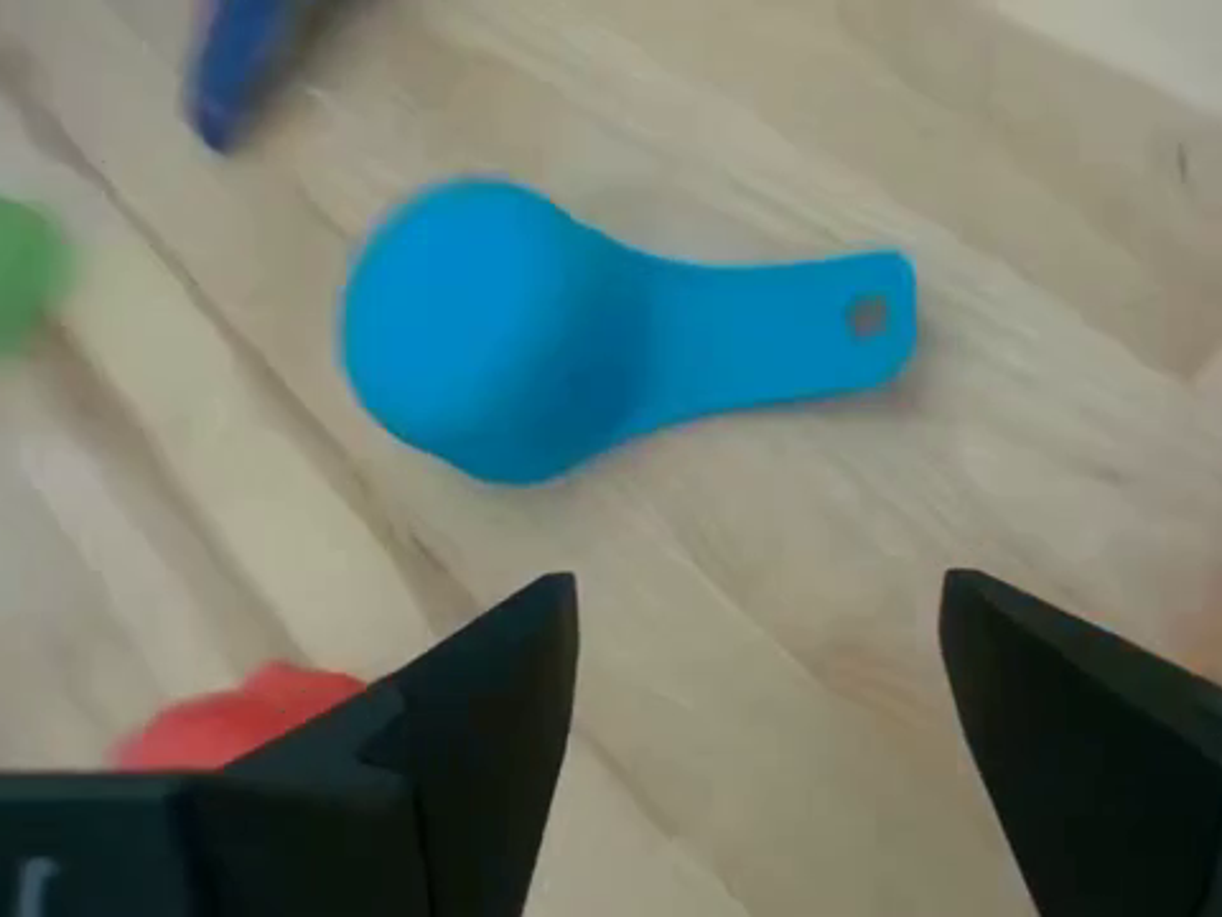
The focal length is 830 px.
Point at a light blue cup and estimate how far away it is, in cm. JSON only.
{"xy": [596, 345], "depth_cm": 18.1}
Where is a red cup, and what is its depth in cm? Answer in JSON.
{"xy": [240, 714], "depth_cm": 18.9}
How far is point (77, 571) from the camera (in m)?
0.269
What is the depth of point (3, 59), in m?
0.331
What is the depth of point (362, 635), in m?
0.221
